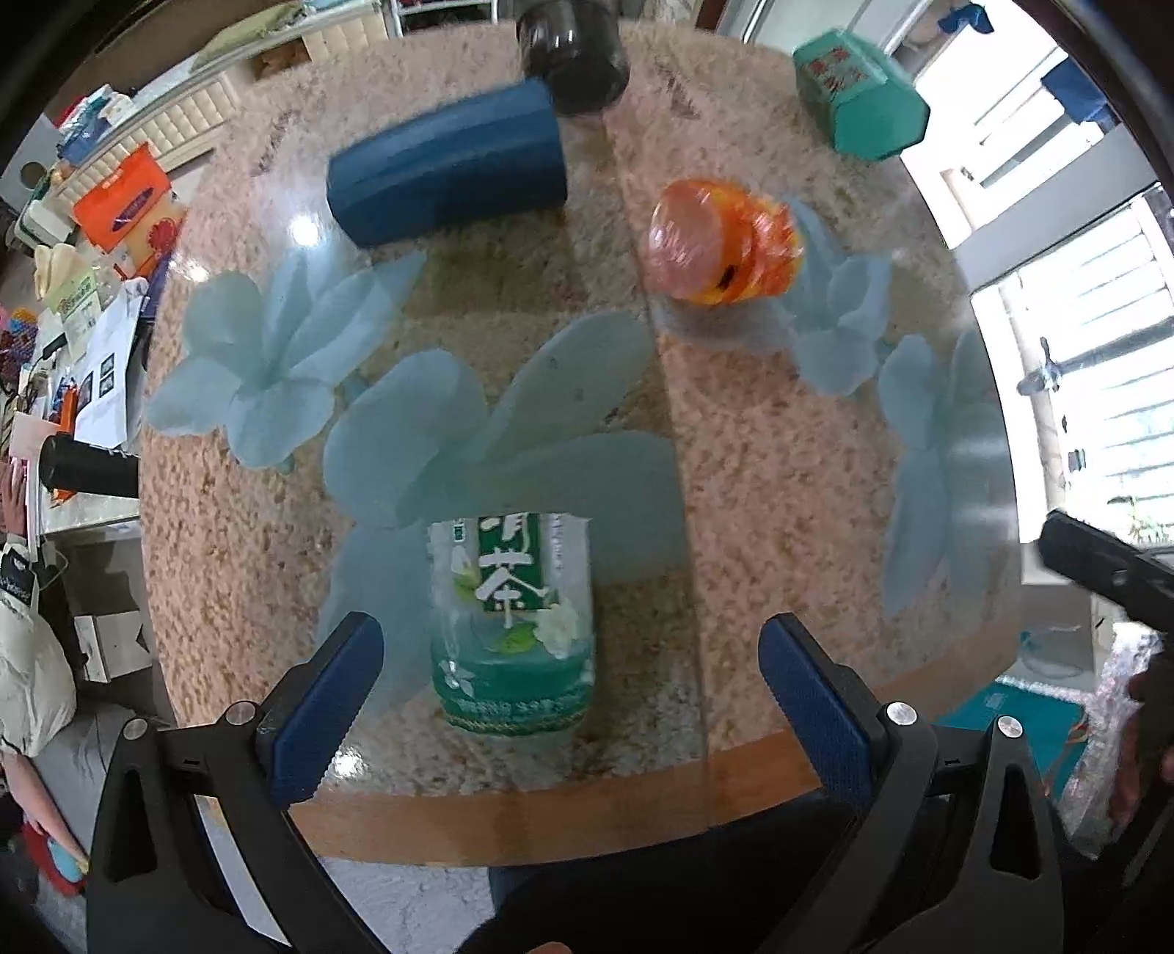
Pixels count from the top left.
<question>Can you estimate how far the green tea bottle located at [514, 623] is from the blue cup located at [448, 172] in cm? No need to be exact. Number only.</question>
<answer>19</answer>
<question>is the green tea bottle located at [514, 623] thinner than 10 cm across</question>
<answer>yep</answer>
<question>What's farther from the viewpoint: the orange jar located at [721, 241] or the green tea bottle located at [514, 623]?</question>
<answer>orange jar</answer>
